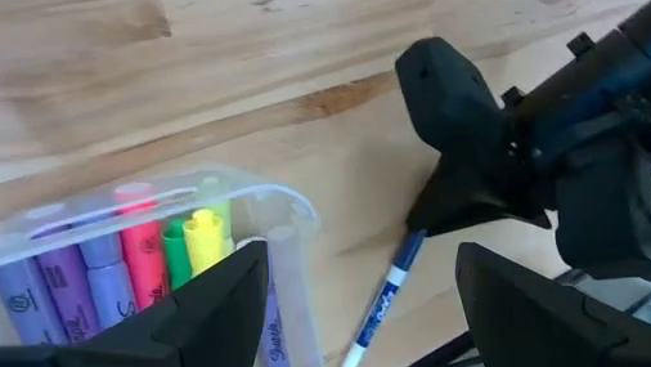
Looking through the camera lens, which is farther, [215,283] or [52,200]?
[52,200]

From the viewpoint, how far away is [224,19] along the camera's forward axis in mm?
208

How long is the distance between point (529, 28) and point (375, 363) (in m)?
0.27

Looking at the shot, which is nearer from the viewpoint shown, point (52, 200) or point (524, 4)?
point (52, 200)

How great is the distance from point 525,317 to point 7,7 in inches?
8.53

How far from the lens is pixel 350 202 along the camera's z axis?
0.879 feet

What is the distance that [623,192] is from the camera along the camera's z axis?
7.08 inches

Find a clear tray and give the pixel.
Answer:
[111, 233]

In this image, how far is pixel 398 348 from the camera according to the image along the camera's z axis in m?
0.32

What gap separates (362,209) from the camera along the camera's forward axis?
0.896 ft

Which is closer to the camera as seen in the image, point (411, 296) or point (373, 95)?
point (373, 95)

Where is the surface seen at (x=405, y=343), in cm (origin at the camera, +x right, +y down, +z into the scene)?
(6.4, 12.7, 32.6)

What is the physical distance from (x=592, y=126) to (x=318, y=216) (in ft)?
0.51

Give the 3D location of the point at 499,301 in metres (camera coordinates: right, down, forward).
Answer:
(0.036, 0.024, 0.084)

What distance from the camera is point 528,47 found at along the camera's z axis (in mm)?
293

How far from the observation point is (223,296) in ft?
0.24

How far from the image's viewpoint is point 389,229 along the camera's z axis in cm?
28.7
